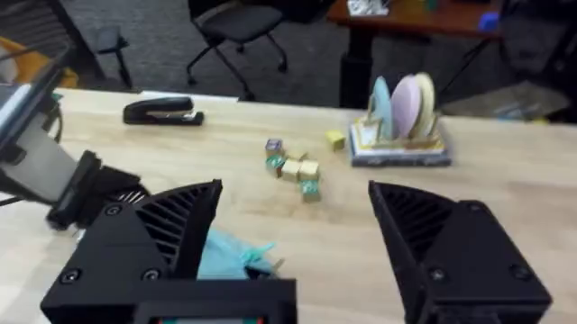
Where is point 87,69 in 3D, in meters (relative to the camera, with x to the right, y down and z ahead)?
(-1.029, -0.439, 1.650)

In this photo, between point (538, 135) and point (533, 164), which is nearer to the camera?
point (533, 164)

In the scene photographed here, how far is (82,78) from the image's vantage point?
5.343 ft

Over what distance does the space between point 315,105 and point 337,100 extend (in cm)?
15.9

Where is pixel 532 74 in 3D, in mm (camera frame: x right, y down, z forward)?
(1697, -589, 2332)

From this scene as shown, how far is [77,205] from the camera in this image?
0.418 m

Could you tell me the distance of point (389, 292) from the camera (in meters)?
0.473

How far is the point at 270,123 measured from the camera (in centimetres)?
74.5

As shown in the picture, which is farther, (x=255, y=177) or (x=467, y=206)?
(x=255, y=177)

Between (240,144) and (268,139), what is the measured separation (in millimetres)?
61

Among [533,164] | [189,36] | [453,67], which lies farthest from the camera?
[189,36]

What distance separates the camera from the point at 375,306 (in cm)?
46.1

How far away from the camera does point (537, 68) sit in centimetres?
237.4

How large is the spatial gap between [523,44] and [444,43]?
1.954 ft

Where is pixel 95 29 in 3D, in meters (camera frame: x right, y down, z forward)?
(-1.906, -1.239, 3.181)

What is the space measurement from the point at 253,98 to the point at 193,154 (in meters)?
1.674

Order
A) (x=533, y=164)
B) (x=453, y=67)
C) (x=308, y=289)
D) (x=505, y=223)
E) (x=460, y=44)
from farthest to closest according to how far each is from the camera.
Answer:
(x=460, y=44)
(x=453, y=67)
(x=533, y=164)
(x=505, y=223)
(x=308, y=289)

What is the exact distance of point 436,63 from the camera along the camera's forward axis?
2.524 meters

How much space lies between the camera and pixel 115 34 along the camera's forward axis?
4.736 feet

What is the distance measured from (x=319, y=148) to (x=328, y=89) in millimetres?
1746

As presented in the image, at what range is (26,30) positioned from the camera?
289.8 cm

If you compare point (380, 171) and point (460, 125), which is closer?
point (380, 171)

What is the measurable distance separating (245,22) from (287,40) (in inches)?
33.14
